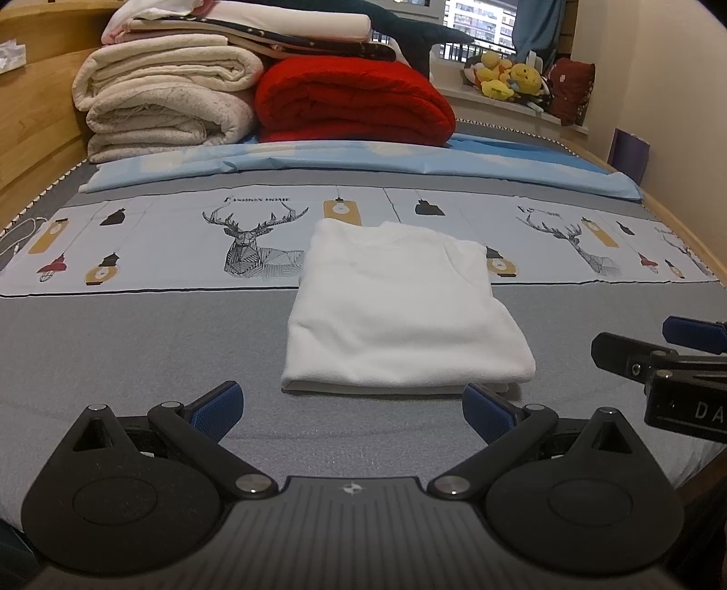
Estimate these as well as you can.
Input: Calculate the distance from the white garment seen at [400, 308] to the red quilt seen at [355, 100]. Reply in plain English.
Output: A straight line from the white garment seen at [400, 308] to the red quilt seen at [355, 100] would be 0.711 meters long.
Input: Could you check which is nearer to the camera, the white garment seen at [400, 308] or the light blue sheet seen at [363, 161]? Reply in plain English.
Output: When the white garment seen at [400, 308] and the light blue sheet seen at [363, 161] are compared by distance to the camera, the closer is the white garment.
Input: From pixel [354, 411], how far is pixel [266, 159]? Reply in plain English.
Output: Taking depth into account, pixel [354, 411] and pixel [266, 159] are 0.629 meters apart.
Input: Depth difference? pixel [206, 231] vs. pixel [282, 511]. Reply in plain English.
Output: Pixel [206, 231] sits deeper in the scene than pixel [282, 511], by 0.459 meters.
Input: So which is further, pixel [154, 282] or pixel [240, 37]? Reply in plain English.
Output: Of pixel [154, 282] and pixel [240, 37], the more distant from the viewpoint is pixel [240, 37].
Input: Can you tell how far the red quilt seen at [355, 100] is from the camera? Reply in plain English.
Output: The z-distance from the camera to the red quilt seen at [355, 100] is 0.791 meters.
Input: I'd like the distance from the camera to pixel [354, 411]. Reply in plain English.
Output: The depth of pixel [354, 411] is 0.302 meters.
